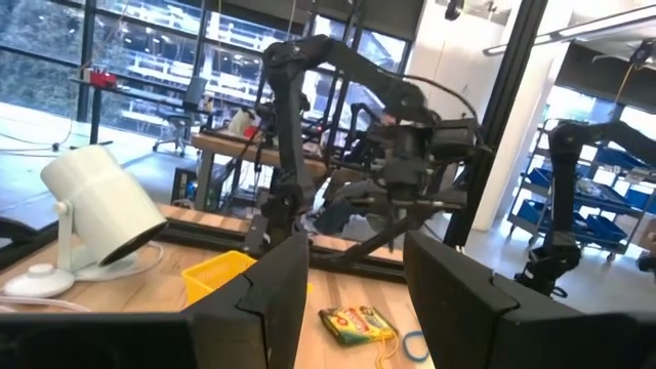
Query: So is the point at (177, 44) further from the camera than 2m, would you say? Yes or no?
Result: Yes.
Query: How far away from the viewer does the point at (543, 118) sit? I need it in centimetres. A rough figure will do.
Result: 402cm.
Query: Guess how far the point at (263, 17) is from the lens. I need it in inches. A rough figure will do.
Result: 148in.
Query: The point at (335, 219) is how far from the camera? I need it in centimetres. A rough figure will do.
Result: 57cm.
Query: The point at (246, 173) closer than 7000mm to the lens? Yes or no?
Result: Yes.
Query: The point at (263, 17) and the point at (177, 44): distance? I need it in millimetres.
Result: 1045mm.
